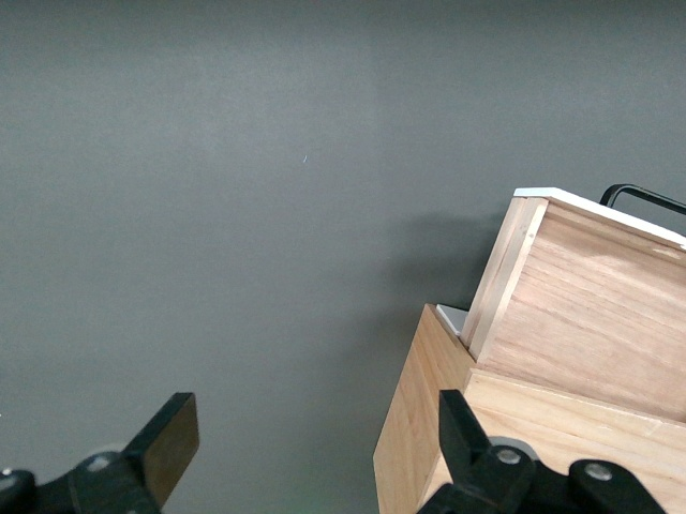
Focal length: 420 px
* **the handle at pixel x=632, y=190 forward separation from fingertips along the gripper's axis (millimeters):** 253
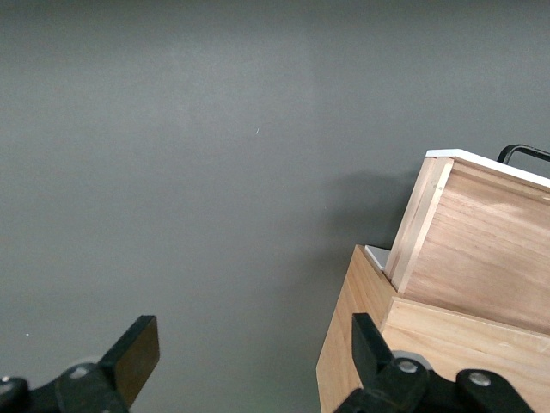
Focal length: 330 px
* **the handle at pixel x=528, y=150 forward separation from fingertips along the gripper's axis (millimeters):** 246
